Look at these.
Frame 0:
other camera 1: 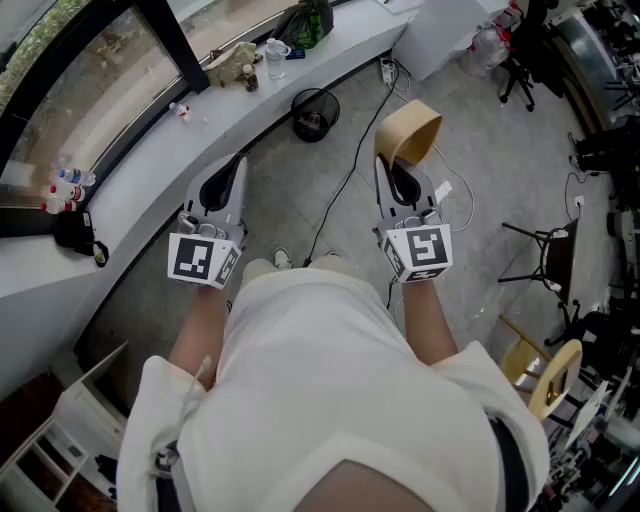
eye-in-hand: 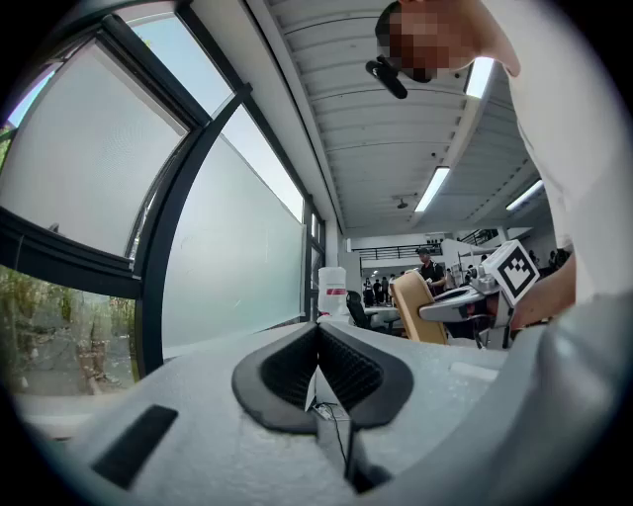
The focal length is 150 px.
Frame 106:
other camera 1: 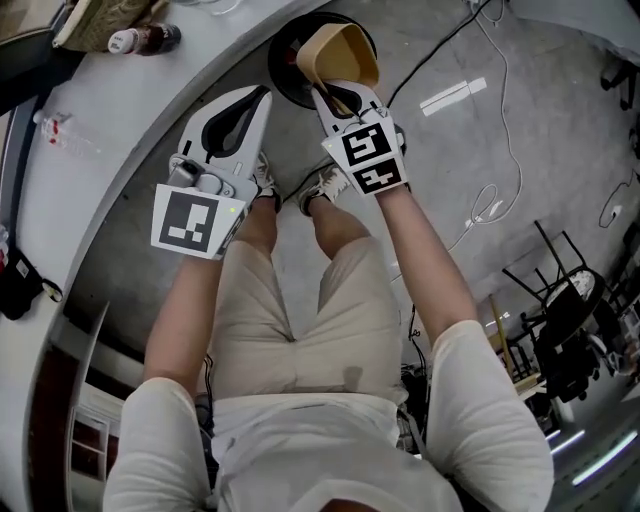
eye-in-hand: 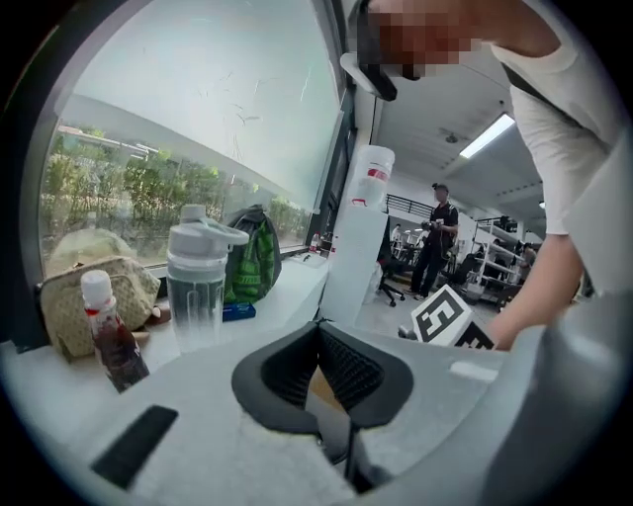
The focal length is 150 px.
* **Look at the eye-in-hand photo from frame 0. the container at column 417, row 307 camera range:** 21.3 cm
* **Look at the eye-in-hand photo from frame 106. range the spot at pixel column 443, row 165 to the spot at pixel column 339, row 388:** 464.0 cm
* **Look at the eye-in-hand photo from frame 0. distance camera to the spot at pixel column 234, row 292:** 87.2 cm
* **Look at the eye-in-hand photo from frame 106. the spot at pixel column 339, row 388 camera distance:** 7.0 cm
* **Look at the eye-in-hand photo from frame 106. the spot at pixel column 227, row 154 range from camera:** 41.6 cm
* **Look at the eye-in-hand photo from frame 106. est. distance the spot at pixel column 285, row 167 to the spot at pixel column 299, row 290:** 68.5 cm
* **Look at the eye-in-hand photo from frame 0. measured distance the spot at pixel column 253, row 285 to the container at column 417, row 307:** 107.4 cm
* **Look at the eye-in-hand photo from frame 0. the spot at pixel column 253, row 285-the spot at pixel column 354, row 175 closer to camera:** the spot at pixel column 253, row 285
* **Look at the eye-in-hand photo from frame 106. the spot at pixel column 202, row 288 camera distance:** 14.5 cm
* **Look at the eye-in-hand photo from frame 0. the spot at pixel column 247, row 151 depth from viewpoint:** 101.8 cm
